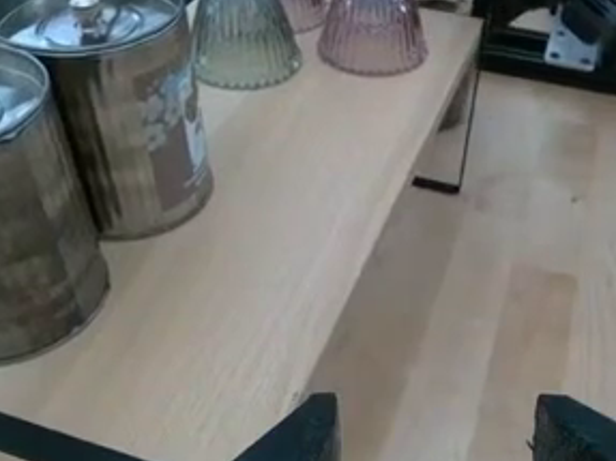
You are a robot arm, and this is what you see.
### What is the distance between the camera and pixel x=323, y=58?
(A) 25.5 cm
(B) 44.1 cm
B

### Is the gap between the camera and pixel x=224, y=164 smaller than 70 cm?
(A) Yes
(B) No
A

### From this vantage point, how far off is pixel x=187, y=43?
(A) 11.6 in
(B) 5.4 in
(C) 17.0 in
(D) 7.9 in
A

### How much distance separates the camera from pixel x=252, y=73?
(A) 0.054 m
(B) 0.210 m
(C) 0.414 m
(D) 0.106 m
C

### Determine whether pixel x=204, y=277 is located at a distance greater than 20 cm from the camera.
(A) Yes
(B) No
A

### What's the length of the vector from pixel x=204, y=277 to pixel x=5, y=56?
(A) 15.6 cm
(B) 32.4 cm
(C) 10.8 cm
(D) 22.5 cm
C

